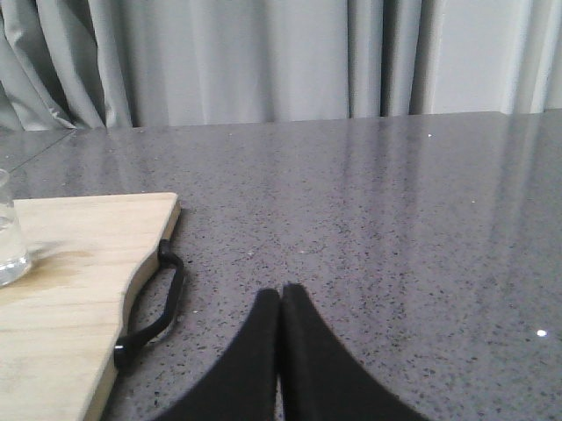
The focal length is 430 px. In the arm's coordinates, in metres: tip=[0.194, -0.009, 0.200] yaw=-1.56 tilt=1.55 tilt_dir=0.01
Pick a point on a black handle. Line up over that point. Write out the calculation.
Black handle: at (178, 288)
Spot straight below the gripper: below the picture
Gap right in the picture: about -0.070 m
Gap up in the picture: about 0.130 m
Picture right, in the arm's axes = (cos(yaw), sin(yaw)) = (cos(-1.56), sin(-1.56)) = (0.011, -1.000)
Picture up, in the arm's axes = (-sin(yaw), cos(yaw)) = (1.000, 0.011)
Move = gap right * picture right + gap up * picture up = -0.070 * (0.011, -1.000) + 0.130 * (1.000, 0.011) = (0.129, 0.071) m
Goal = tip + move = (0.194, -0.009) + (0.129, 0.071) = (0.323, 0.062) m
Length of the move = sqrt(0.129^2 + 0.071^2) = 0.147 m
Lined up to begin with (within 0.02 m)? 0.147 >= 0.02, so no
